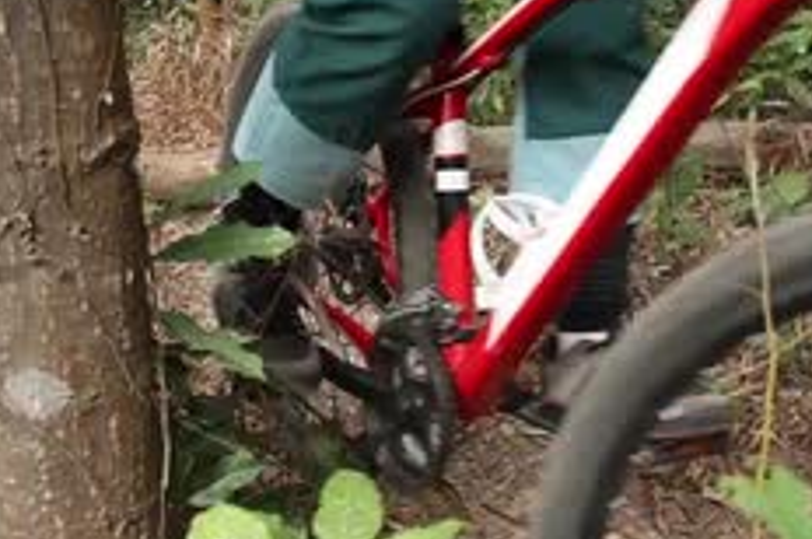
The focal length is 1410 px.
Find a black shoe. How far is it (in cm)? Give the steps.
Position in the image: (267, 295)
Edge pixels: (243, 190), (288, 386)
Apparent span = sqrt((288 - 243)^2 + (386 - 190)^2) = 201 px
Real span: about 21.7 cm
Depth = focal length * real span / apparent span = 1410 * 21.7 / 201 = 152.2 cm
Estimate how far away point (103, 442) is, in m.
0.971
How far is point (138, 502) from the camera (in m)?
1.003
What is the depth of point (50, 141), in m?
0.875
